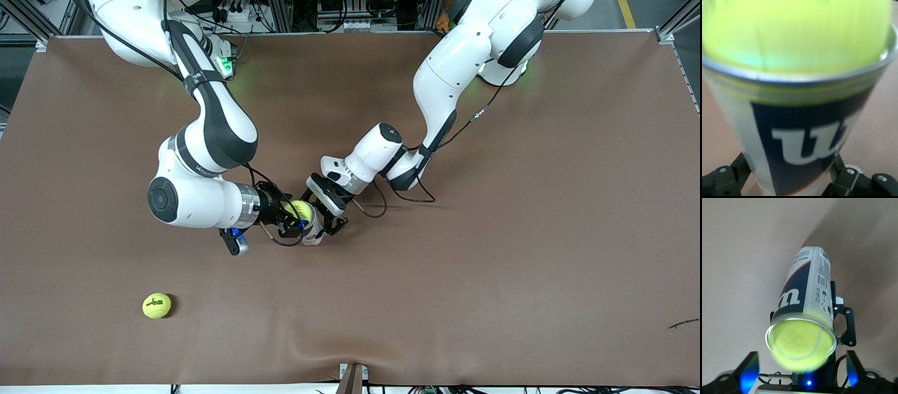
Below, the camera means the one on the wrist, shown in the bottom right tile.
in gripper frame, up/down to the ball located at (801,347)? Measure in centimetres. Answer: Up 0.5 cm.
remaining fingertip advance to the ball located at (801,347)? Measure in centimetres. Answer: 0.5 cm.
Quick one: lateral offset from the jaws to the ball located at (801,347)? Measure in centimetres. Answer: Left 0.2 cm.
